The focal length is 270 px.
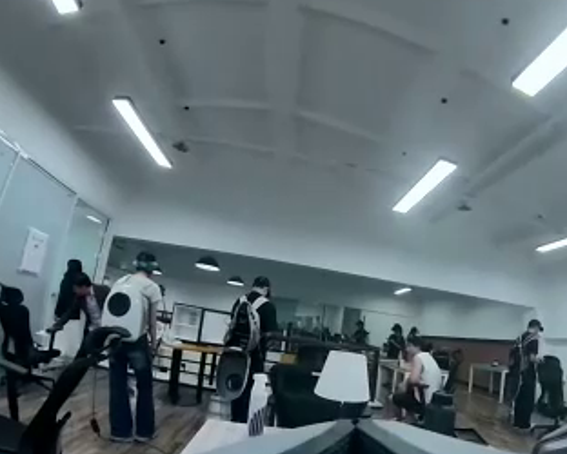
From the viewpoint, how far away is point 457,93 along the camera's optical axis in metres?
2.46

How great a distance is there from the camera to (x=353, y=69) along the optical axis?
2738 mm

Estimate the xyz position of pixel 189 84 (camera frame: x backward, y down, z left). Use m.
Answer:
(-3.455, -1.793, 1.209)

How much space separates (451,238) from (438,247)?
1.119 ft

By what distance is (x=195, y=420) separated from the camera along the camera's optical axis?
8.237 feet

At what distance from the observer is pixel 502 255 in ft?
13.65

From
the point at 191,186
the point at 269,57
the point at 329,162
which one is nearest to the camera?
the point at 269,57

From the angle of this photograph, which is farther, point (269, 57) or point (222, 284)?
point (222, 284)

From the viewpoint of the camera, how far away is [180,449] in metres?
1.83

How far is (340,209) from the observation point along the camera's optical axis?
4.50 meters

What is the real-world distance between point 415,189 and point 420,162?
108.2 centimetres

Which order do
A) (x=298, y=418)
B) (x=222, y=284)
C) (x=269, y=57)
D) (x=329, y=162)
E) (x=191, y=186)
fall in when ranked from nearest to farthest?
1. (x=298, y=418)
2. (x=269, y=57)
3. (x=329, y=162)
4. (x=191, y=186)
5. (x=222, y=284)

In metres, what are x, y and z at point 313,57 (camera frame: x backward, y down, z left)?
(-2.748, -1.771, -0.234)

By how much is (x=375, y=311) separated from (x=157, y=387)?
3964mm

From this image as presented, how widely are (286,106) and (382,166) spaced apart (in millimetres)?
1622

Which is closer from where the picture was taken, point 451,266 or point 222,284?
point 451,266

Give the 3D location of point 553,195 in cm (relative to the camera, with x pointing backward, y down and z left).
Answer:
(-278.3, -68.0, -373.0)

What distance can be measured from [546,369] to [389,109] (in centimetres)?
386.9

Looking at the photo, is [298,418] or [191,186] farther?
[191,186]

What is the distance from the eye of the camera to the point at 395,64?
249.2 cm

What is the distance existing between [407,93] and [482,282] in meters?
3.56

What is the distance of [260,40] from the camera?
271.4 centimetres

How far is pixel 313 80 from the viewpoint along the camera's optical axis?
119.30 inches
